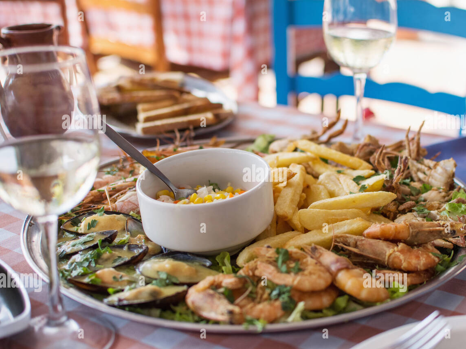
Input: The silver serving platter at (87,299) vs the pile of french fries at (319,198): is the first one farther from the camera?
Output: No.
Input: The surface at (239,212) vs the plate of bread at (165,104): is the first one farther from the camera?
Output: No.
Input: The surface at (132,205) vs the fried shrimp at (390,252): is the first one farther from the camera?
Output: Yes.
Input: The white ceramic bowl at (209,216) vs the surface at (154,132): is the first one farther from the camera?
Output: No.
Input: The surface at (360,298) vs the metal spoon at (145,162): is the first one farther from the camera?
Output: No.
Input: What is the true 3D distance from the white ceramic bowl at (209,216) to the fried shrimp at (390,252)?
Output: 162 mm.
